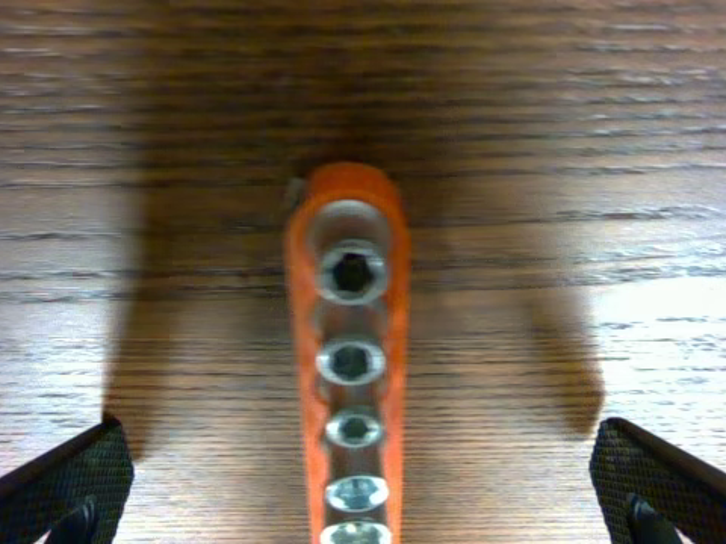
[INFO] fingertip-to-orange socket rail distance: 0.055m
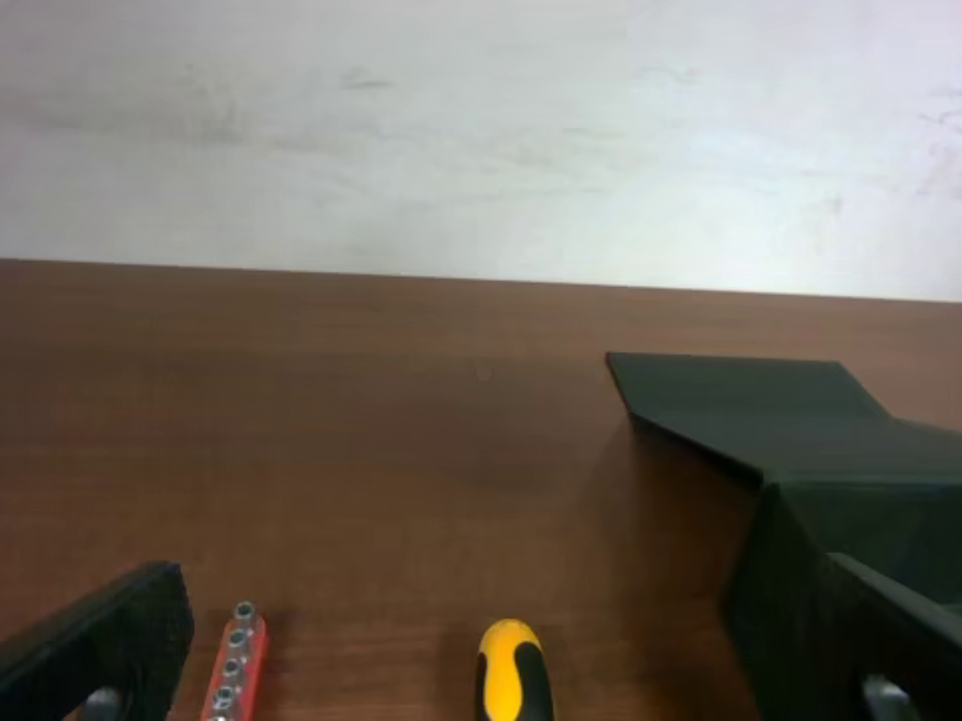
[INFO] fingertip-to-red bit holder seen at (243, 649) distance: 0.201m
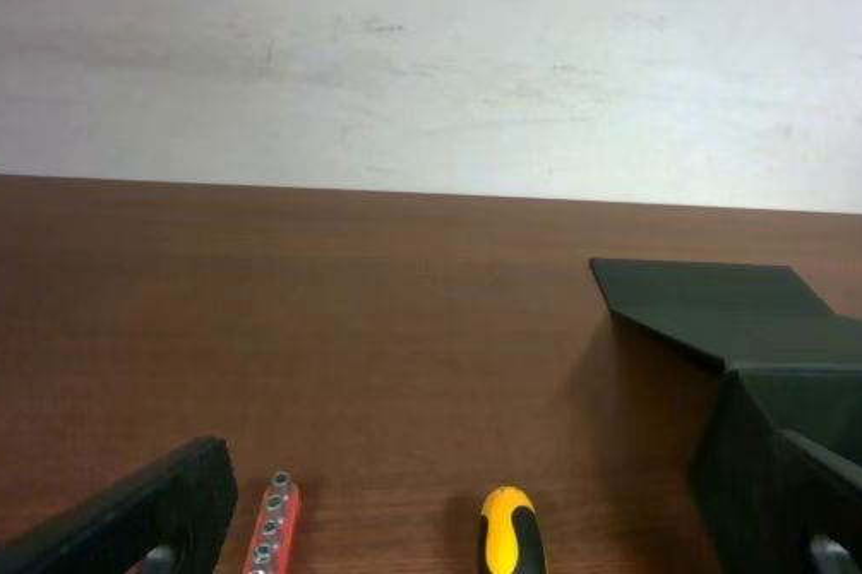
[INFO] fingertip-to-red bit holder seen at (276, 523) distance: 0.201m
